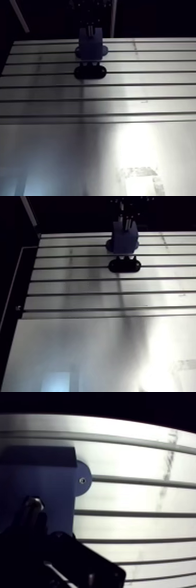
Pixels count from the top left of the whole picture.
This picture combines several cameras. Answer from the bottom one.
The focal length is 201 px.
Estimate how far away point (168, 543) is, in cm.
29.6
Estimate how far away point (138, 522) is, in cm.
27.4
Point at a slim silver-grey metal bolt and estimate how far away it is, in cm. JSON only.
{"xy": [35, 503], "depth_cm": 17.3}
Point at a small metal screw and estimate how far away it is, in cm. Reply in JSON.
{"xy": [82, 480], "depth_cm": 23.6}
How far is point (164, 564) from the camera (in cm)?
32.1
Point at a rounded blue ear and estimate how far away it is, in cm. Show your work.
Position in the image: (87, 470)
Edge pixels: (83, 494), (84, 463)
Size in the image = √((84 - 83)² + (494 - 463)²) = 31 px
Physical size ≈ 3.8 cm
Distance from the camera = focal length · physical size / size in the image = 201 · 3.8 / 31 = 24.6 cm
